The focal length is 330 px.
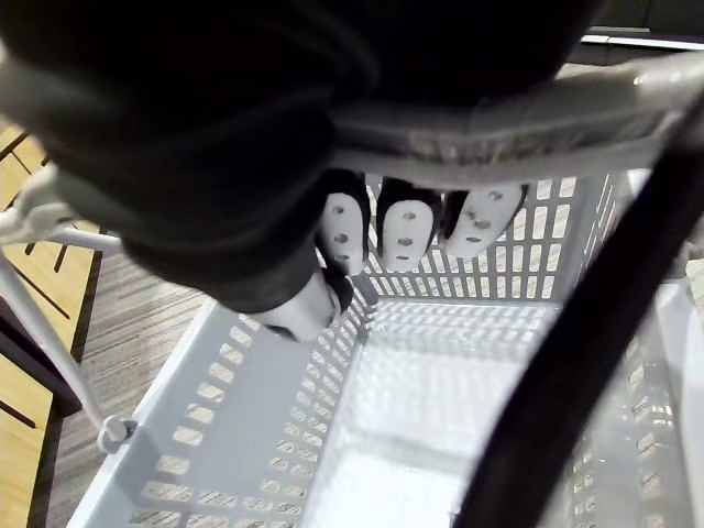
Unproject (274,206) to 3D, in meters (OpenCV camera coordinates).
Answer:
(-0.013, -0.014, 0.064)

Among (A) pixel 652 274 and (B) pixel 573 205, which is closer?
(A) pixel 652 274

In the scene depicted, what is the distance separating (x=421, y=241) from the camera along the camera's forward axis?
0.099 m

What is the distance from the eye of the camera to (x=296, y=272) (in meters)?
0.082

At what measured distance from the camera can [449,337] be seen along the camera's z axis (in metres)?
0.345

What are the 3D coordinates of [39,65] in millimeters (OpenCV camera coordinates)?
(-39, -27, 41)

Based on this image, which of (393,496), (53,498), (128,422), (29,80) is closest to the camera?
(29,80)

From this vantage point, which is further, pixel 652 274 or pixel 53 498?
pixel 53 498

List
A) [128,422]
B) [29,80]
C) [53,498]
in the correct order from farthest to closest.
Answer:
[53,498]
[128,422]
[29,80]

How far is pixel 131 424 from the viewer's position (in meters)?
0.161

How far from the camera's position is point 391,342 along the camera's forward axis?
36.5 cm

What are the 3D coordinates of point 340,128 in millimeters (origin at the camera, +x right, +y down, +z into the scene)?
(-1, -28, 62)

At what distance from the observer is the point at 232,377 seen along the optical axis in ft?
0.694

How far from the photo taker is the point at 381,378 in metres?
0.347

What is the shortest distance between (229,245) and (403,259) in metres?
0.057

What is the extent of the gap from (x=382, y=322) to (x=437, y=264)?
0.102 m

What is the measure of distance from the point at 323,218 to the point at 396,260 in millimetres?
30

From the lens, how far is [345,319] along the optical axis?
1.158 feet

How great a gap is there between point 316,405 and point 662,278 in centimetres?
28.7

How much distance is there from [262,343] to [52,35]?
210mm

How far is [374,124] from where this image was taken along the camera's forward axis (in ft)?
0.200

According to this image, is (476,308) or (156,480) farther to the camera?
(476,308)

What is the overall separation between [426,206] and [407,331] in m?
0.293
